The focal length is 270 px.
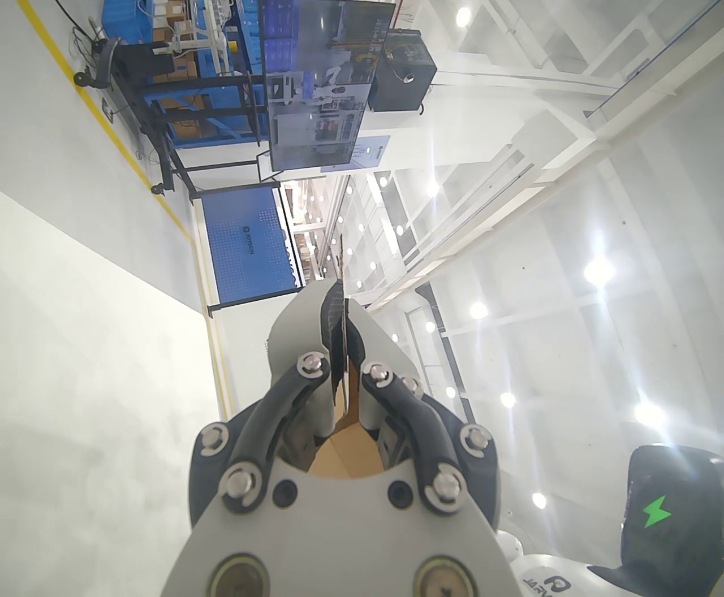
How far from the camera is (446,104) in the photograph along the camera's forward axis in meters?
3.50

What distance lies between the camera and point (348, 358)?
0.358 ft

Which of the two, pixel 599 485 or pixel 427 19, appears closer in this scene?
pixel 599 485

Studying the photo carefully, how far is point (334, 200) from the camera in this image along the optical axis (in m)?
5.67

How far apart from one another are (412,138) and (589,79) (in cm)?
317.1

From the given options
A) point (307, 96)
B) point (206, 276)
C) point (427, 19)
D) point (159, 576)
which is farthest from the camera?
point (427, 19)

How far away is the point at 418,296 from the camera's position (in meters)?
6.44

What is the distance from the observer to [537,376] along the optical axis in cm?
421.9

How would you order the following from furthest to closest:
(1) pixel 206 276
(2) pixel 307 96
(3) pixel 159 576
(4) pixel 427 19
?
1. (4) pixel 427 19
2. (1) pixel 206 276
3. (2) pixel 307 96
4. (3) pixel 159 576

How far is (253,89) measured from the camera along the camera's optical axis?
1.88m

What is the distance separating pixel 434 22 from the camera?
12.475 feet

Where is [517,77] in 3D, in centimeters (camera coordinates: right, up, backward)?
(248.7, 326.9, -366.2)

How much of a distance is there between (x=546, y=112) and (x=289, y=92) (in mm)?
4041

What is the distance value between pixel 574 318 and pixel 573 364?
665 mm

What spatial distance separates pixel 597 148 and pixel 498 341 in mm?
3361

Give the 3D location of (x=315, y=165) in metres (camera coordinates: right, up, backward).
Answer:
(-0.317, 1.418, -2.764)

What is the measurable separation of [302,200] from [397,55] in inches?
126.58

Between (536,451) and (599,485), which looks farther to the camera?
(536,451)

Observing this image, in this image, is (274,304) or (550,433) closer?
(274,304)

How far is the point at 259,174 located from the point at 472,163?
3521 millimetres

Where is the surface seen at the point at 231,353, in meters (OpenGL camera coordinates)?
(-1.334, -0.577, -3.137)

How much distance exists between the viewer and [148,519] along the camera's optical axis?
32.6cm

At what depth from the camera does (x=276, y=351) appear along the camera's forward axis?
101 millimetres
